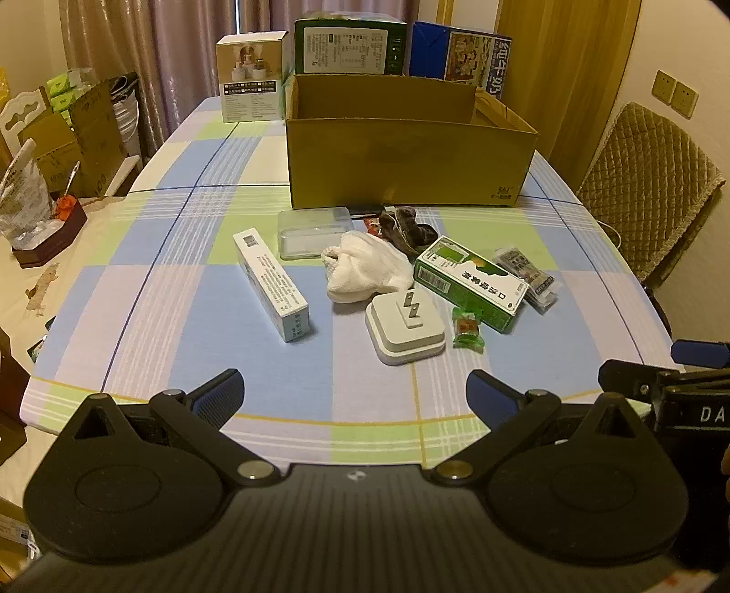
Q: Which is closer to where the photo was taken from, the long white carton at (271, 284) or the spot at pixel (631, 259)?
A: The long white carton at (271, 284).
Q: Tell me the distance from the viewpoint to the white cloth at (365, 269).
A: 0.313 m.
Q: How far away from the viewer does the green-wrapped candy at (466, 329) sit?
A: 0.307 m.
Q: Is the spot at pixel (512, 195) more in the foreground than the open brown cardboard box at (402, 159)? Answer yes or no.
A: No.
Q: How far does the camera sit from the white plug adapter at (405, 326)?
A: 0.288 m.
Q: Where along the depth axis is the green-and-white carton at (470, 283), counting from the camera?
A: 0.324 m.
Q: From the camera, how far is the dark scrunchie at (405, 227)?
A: 0.356 m.
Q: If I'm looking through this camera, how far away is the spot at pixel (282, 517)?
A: 0.047 m.
